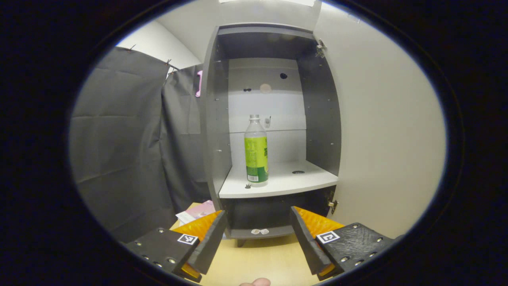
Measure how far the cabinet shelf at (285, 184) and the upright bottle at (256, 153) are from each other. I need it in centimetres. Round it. 14 cm
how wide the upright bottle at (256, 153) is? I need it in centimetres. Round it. 6 cm
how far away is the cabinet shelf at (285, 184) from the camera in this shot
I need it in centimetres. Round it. 35 cm
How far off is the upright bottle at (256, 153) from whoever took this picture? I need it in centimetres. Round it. 33 cm
